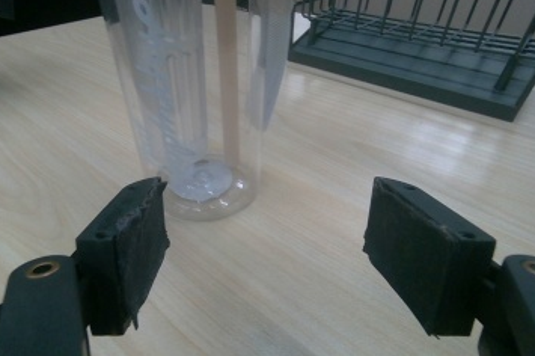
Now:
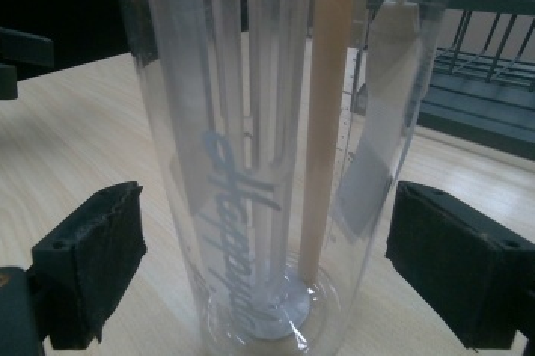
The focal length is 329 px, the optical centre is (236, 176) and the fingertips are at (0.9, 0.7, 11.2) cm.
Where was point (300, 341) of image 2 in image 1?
[222, 201]
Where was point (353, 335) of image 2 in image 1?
[262, 196]
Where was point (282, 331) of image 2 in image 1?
[209, 194]
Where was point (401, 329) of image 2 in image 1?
[298, 193]
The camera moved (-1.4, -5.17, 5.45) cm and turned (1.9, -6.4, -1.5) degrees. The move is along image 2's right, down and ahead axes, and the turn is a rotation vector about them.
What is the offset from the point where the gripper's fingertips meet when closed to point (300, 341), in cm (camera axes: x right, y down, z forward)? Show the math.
Same point in image 1: (222, 201)
Lens distortion: small
Corrected for the turn = (222, 201) rotated by (-1.9, 6.4, 1.5) degrees = (258, 212)
Parallax in y = 212 − 341 = -129 px
Pixels from centre = 212 − 176 = 36 px
Depth = (focal length × move down − pixels from centre × move ahead) / parallax = (329 × (-5.17) − 36 × 5.45) / (-129) = (-1700.93 − 196.2) / (-129) = -1897.13 / (-129) = 14.7 cm
Right of the camera = (x − centre x) × depth / focal length = (300 − 236) × 14.7 / 329 = 2.9 cm
Down from the camera = (y − centre y) × depth / focal length = (341 − 176) × 14.7 / 329 = 7.4 cm
Offset = (right, down, depth) − fingertips = (2.9, 7.4, 14.7) − (0.9, 0.7, 11.2) = (2.0, 6.7, 3.5) cm
Between the fingers? no
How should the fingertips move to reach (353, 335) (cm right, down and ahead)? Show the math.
Same point in image 1: (262, 196)
Lens distortion: small
Corrected for the turn = (262, 196) rotated by (-1.9, 6.4, 1.5) degrees = (299, 209)
Parallax in y = 209 − 335 = -126 px
Pixels from centre = 209 − 176 = 33 px
Depth = (focal length × move down − pixels from centre × move ahead) / parallax = (329 × (-5.17) − 33 × 5.45) / (-126) = (-1700.93 − 179.85) / (-126) = -1880.78 / (-126) = 14.9 cm
Right of the camera = (x − centre x) × depth / focal length = (353 − 236) × 14.9 / 329 = 5.3 cm
Down from the camera = (y − centre y) × depth / focal length = (335 − 176) × 14.9 / 329 = 7.2 cm
Offset = (right, down, depth) − fingertips = (5.3, 7.2, 14.9) − (0.9, 0.7, 11.2) = (4.4, 6.5, 3.7) cm
Between the fingers? no
